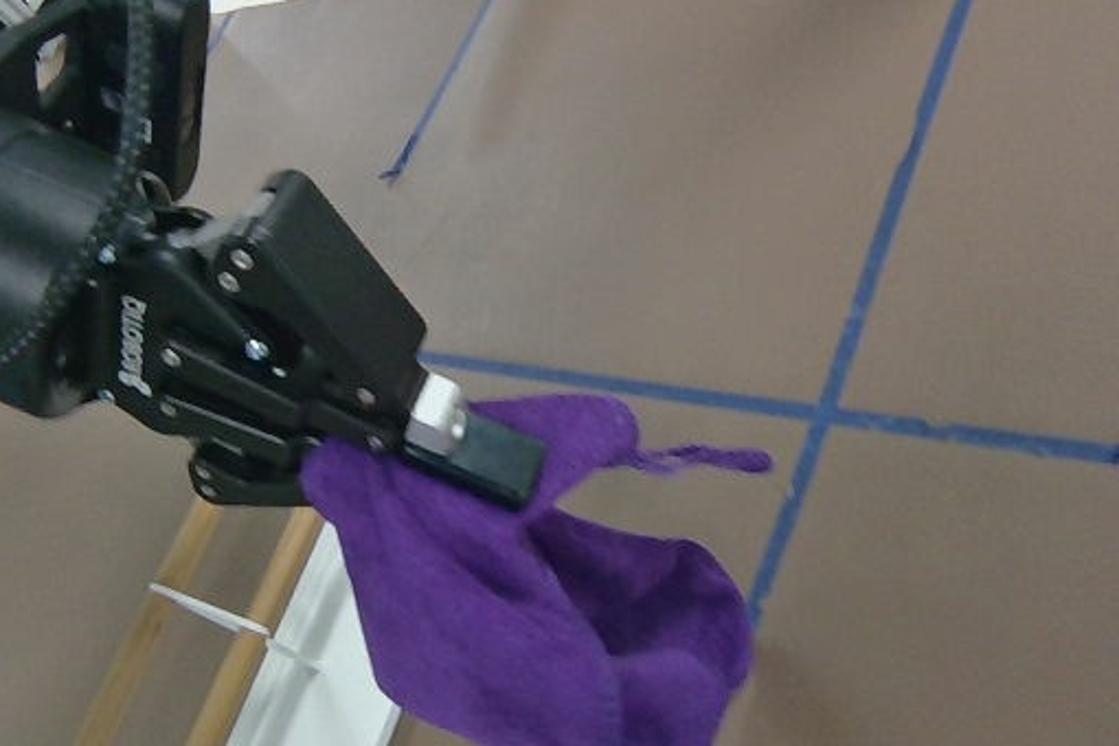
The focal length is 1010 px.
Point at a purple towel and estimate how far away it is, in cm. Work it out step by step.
Pixel: (571, 643)
Endpoints: (465, 736), (587, 397)
Span in the image = √((587 - 465)² + (736 - 397)²) = 360 px
Physical span ≈ 10.4 cm
Distance = focal length × physical span / span in the image = 1010 × 10.4 / 360 = 29.2 cm
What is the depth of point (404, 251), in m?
0.768
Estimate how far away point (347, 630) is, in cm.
61.2
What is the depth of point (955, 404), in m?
0.483
